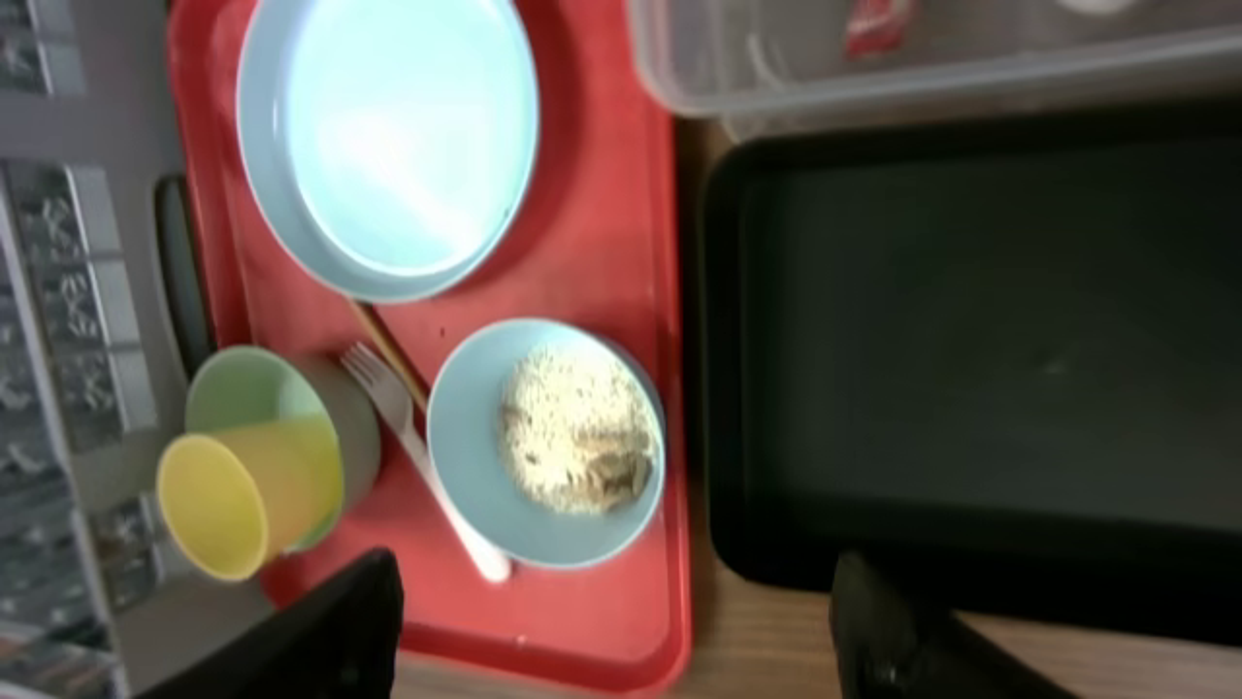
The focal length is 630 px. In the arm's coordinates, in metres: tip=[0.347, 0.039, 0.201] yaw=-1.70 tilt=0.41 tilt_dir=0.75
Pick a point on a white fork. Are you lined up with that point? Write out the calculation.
White fork: pixel (369, 369)
Where the gripper would land: (761, 352)
Error right in the picture ≈ -0.223 m
Error up in the picture ≈ -0.025 m
Picture right, in the arm's axes = (cos(yaw), sin(yaw)) = (cos(-1.70), sin(-1.70)) = (-0.129, -0.992)
Picture up, in the arm's axes = (-sin(yaw), cos(yaw)) = (0.992, -0.129)
Move = error right × picture right + error up × picture up = -0.223 × (-0.129, -0.992) + (-0.025) × (0.992, -0.129) = (0.004, 0.224) m
Target = tip + move = (0.347, 0.039) + (0.004, 0.224) = (0.351, 0.263) m
Length of the move = √(0.004² + 0.224²) = 0.224 m
Lined up (within 0.02 m)? 0.224 ≥ 0.02, so no
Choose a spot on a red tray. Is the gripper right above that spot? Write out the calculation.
Red tray: pixel (585, 630)
Where the gripper would land: (761, 352)
Error right in the picture ≈ -0.090 m
Error up in the picture ≈ -0.166 m
Picture right, in the arm's axes = (cos(yaw), sin(yaw)) = (cos(-1.70), sin(-1.70)) = (-0.129, -0.992)
Picture up, in the arm's axes = (-sin(yaw), cos(yaw)) = (0.992, -0.129)
Move = error right × picture right + error up × picture up = -0.090 × (-0.129, -0.992) + (-0.166) × (0.992, -0.129) = (-0.153, 0.111) m
Target = tip + move = (0.347, 0.039) + (-0.153, 0.111) = (0.194, 0.150) m
Length of the move = √((-0.153)² + 0.111²) = 0.189 m
Lined up (within 0.02 m)? 0.189 ≥ 0.02, so no
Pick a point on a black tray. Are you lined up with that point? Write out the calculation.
Black tray: pixel (963, 282)
Where the gripper would land: (761, 352)
Error right in the picture ≈ 0.080 m
Error up in the picture ≈ 0.035 m
Picture right, in the arm's axes = (cos(yaw), sin(yaw)) = (cos(-1.70), sin(-1.70)) = (-0.129, -0.992)
Picture up, in the arm's axes = (-sin(yaw), cos(yaw)) = (0.992, -0.129)
Move = error right × picture right + error up × picture up = 0.080 × (-0.129, -0.992) + 0.035 × (0.992, -0.129) = (0.024, -0.084) m
Target = tip + move = (0.347, 0.039) + (0.024, -0.084) = (0.371, -0.045) m
Length of the move = √(0.024² + (-0.084)²) = 0.087 m
Lined up (within 0.02 m)? 0.087 ≥ 0.02, so no
